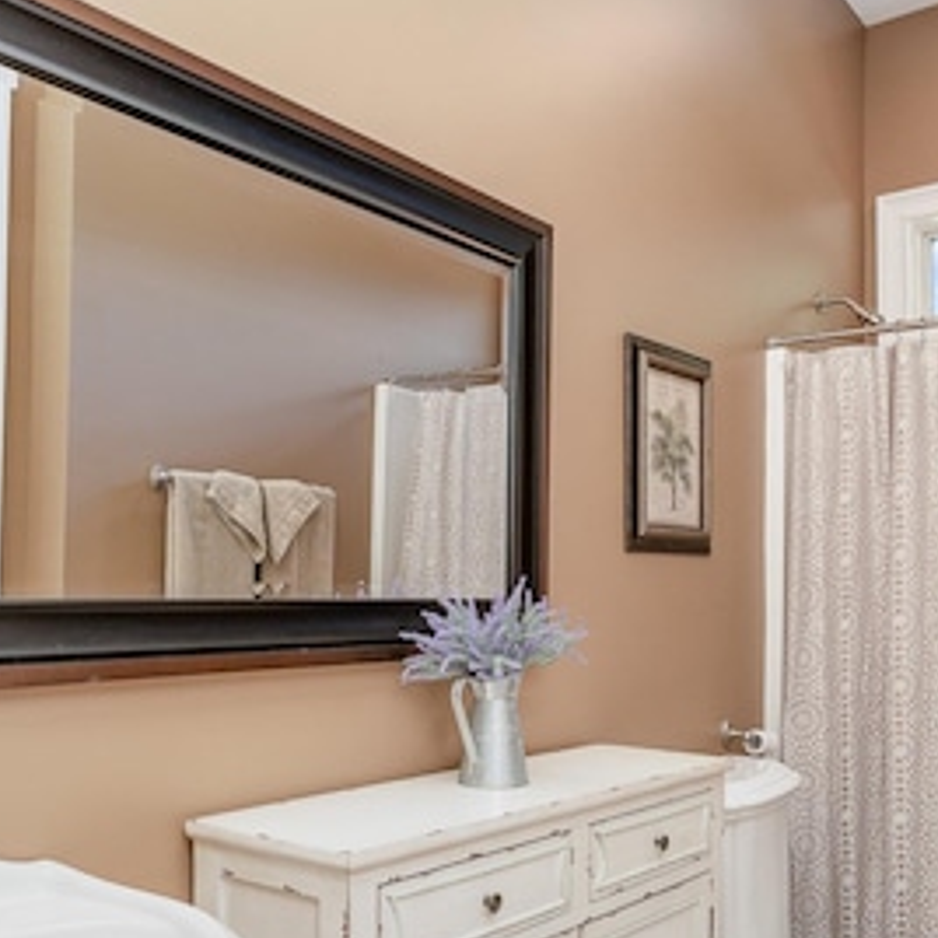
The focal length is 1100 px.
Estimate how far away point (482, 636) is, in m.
1.792
